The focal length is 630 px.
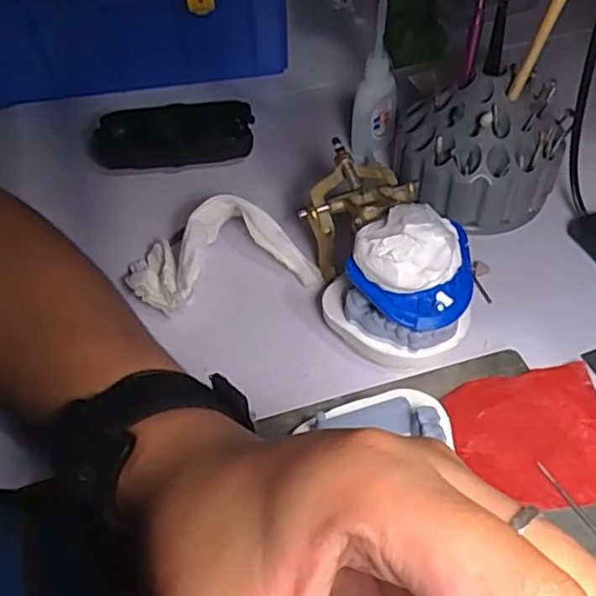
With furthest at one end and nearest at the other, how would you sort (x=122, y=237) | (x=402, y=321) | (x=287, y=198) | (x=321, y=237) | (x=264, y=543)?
(x=122, y=237)
(x=287, y=198)
(x=321, y=237)
(x=402, y=321)
(x=264, y=543)

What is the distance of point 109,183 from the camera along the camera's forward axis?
480mm

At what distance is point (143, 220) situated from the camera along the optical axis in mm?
494

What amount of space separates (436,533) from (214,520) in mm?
62

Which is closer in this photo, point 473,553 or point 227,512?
point 473,553

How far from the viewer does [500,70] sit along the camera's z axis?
423 millimetres

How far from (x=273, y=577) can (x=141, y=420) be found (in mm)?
88

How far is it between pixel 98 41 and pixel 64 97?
2.46 inches

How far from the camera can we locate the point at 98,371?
23.9 centimetres

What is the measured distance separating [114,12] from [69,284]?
28.3cm

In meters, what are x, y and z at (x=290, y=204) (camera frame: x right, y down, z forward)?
(-0.005, -0.065, 0.435)

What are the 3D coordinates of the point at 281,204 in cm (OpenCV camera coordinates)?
(-1.1, -6.4, 43.4)

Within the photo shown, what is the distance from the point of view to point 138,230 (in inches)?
19.82

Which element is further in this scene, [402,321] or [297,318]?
[297,318]

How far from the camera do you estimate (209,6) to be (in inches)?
19.15

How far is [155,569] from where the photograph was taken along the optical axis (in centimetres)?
16.5

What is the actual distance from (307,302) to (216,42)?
256 millimetres

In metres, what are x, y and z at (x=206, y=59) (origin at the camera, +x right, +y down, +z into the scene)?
(-0.075, -0.196, 0.517)

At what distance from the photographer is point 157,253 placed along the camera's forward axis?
395 millimetres

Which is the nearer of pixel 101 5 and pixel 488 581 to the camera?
pixel 488 581

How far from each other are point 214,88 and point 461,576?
0.491 m

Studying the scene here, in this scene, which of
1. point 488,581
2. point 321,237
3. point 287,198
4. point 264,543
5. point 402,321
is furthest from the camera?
point 287,198

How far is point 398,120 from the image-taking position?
1.473 ft
